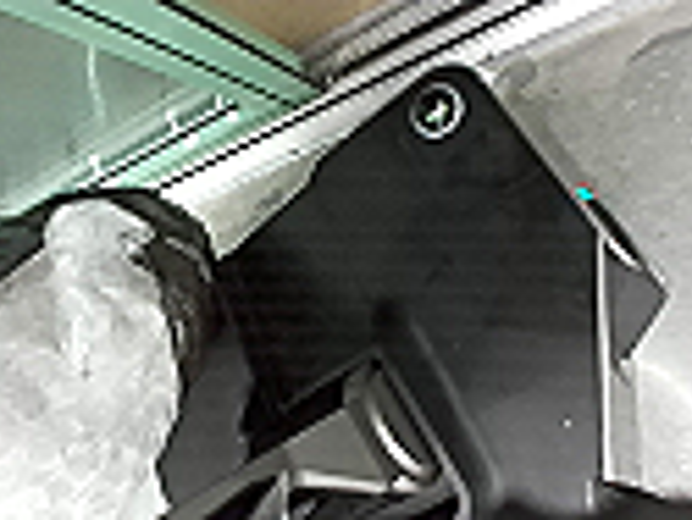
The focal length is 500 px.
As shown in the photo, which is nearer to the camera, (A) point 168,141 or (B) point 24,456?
(B) point 24,456

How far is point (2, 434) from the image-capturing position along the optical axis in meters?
0.369

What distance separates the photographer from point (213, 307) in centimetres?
59.1

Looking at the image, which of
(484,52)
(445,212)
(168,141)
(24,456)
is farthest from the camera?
(168,141)

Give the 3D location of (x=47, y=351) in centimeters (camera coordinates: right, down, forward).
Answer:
(-23.0, 7.1, 39.7)

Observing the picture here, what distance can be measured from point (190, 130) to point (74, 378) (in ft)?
2.542

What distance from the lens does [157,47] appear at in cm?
65.2

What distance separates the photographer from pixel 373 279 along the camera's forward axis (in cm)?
53.7

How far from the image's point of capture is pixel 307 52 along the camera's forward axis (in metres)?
0.903

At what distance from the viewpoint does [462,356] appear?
478mm

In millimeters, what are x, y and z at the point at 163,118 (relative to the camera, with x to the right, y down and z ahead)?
(-385, -300, 1080)

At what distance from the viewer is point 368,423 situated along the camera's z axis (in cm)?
43.7

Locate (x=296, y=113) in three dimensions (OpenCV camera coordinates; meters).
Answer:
(-0.092, -0.275, 0.941)

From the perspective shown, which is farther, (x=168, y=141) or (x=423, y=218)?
(x=168, y=141)

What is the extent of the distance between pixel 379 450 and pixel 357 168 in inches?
11.79

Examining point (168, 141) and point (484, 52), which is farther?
point (168, 141)

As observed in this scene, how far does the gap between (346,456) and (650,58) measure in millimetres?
687

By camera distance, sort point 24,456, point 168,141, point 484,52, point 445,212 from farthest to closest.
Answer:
1. point 168,141
2. point 484,52
3. point 445,212
4. point 24,456

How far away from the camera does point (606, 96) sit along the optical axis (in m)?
0.720

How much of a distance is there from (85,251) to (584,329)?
42.0 centimetres

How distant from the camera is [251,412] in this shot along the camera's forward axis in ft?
1.951

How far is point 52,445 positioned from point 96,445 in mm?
29

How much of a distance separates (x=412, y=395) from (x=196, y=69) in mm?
547
